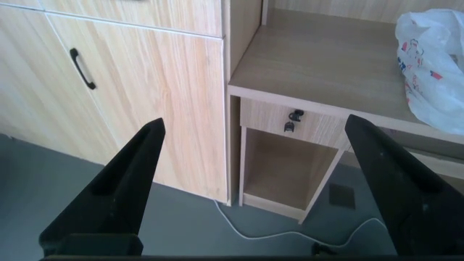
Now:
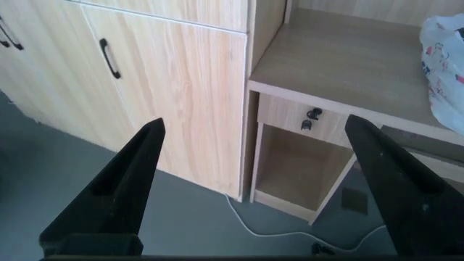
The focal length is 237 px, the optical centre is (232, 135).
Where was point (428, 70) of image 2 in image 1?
[404, 66]
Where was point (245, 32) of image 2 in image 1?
[221, 36]
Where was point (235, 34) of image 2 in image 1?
[210, 39]
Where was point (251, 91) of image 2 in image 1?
[231, 96]
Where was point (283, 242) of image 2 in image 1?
[274, 243]
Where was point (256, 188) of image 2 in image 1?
[244, 192]
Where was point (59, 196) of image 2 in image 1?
[39, 215]
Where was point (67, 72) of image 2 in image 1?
[38, 85]
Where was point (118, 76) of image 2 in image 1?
[93, 86]
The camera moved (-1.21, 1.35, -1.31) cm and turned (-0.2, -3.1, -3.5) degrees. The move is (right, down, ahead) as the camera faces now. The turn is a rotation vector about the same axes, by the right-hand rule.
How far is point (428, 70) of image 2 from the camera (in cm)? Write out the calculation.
Match in image 1: (404, 66)
Lens distortion: small
Without the rotation = (404, 66) rotated by (0.2, 3.1, 3.5) degrees = (429, 74)
Parallax in y = 74 - 70 = 4 px, too small to triangulate
Depth: about 54.6 cm
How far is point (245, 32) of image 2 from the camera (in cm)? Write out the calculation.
Match in image 1: (221, 36)
Lens distortion: small
Without the rotation = (221, 36) rotated by (0.2, 3.1, 3.5) degrees = (240, 35)
Parallax in x = 240 - 245 = -5 px, too small to triangulate
Depth: about 48.7 cm
